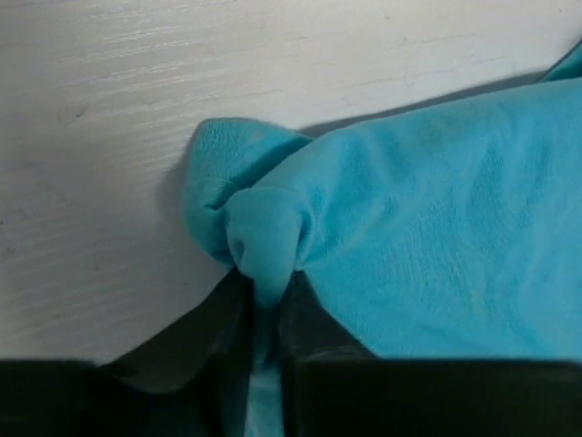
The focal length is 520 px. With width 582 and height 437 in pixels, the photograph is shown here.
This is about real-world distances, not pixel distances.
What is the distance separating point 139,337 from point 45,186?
2.16 inches

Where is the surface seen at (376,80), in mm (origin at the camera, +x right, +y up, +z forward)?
(26, 41, 154)

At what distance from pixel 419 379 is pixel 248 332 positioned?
0.304ft

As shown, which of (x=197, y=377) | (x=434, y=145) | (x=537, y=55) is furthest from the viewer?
(x=537, y=55)

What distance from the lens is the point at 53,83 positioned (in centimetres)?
11.4

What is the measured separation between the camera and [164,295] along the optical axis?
5.94 inches

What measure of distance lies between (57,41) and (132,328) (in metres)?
0.08

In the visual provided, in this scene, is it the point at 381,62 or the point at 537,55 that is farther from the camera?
the point at 537,55

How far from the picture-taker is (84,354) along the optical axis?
0.15 metres

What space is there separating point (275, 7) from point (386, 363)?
11.5cm

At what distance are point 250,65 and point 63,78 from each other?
0.149 ft

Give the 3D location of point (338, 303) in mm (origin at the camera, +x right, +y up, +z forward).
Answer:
(15, -27, 168)

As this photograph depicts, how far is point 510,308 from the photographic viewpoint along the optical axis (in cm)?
21.4

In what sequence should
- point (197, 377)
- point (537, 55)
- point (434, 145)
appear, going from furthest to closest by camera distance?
point (537, 55) > point (434, 145) > point (197, 377)

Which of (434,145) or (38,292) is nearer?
(38,292)

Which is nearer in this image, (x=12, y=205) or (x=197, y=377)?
(x=197, y=377)

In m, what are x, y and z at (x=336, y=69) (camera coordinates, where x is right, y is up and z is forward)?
(0.013, 0.042, 0.147)

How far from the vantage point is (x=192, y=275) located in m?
0.15

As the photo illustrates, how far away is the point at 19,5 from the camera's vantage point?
10.5 cm

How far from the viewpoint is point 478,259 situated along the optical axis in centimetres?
19.2

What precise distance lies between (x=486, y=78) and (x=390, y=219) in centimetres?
6.1

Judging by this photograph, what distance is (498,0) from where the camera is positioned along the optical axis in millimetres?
164

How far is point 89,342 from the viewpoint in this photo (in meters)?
0.15
